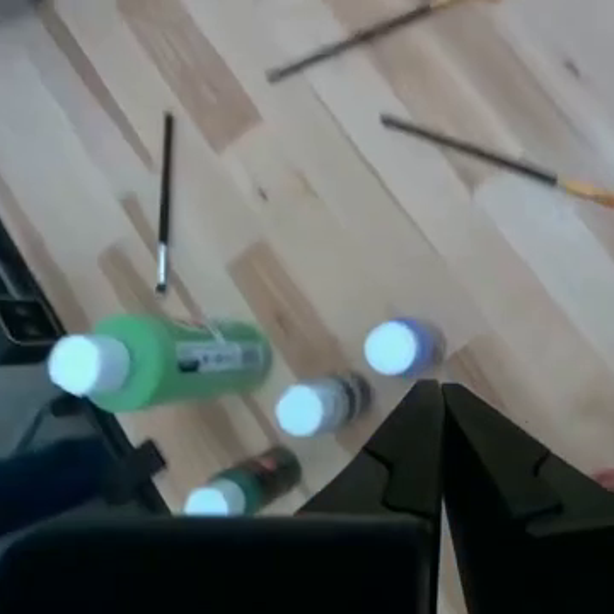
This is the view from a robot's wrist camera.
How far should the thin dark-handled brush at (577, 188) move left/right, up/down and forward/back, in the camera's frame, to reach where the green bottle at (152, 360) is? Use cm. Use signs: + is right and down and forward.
(-24.1, +10.5, -9.2)
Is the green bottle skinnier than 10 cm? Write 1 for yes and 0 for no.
1
